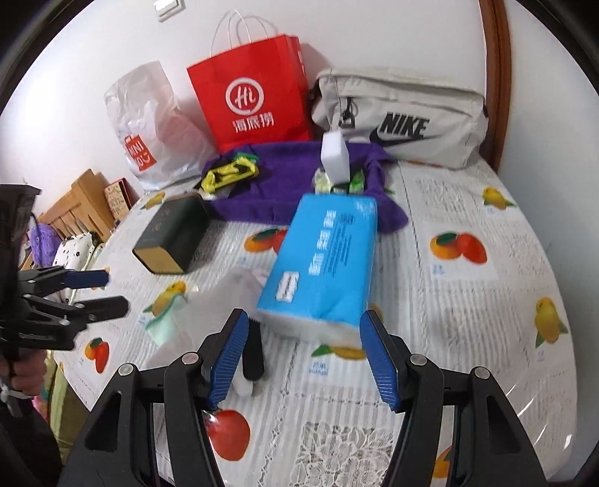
Length of the straight line joining the white plastic bag at x=149, y=127 and pixel x=154, y=139? Report lengths in m. Leave out the unit.

0.032

Length of the straight line joining the white sponge block at x=334, y=157 and the grey Nike bag at x=404, y=115? Report lengths in m. Leave out the unit.

0.183

Length of the straight line joining the purple towel at x=284, y=187 and pixel x=366, y=133? Report lengths in m. Leave out the unit.

0.186

Length of the straight line joining the red paper bag at x=251, y=100 and the blue tissue pack at x=321, y=262? Report lengths in m. Leave out the unit.

0.399

Length of the straight line joining pixel x=361, y=236 and the dark green tin at x=172, y=232? Report lengths in m. Leave out the unit.

0.239

Length of the straight line joining pixel x=369, y=139 and pixel x=167, y=127? Report lengths in m. Leave out the unit.

0.431

Which is closer: the dark green tin at x=172, y=232, the red paper bag at x=251, y=100?

dark green tin

Compute the depth of the blue tissue pack at x=321, y=262 in camera coordinates. Report lengths in m. Leave out the unit.

0.195

